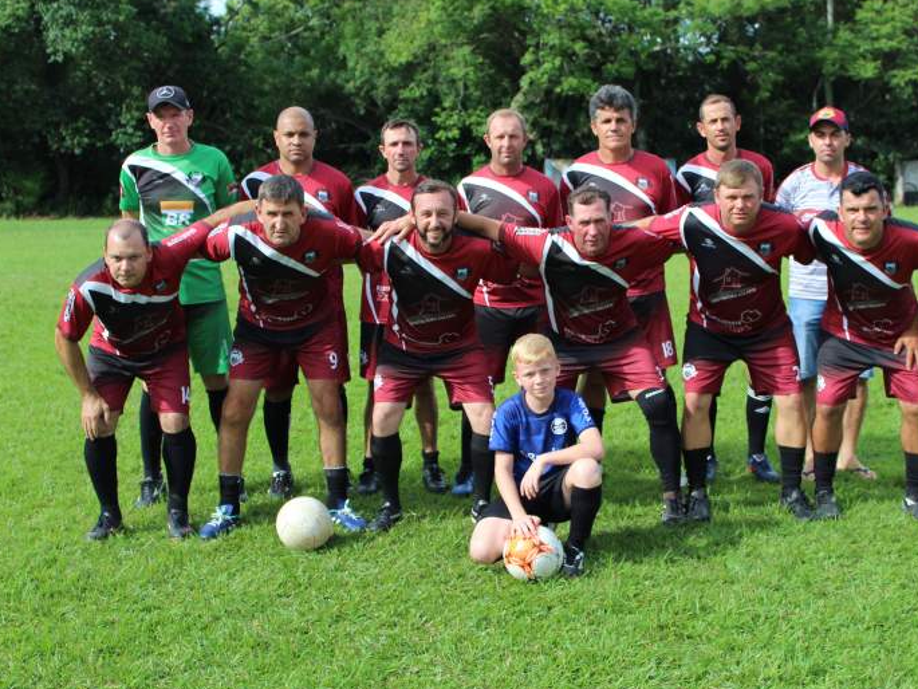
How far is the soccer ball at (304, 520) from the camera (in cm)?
487.9
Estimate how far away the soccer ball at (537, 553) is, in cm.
447.3
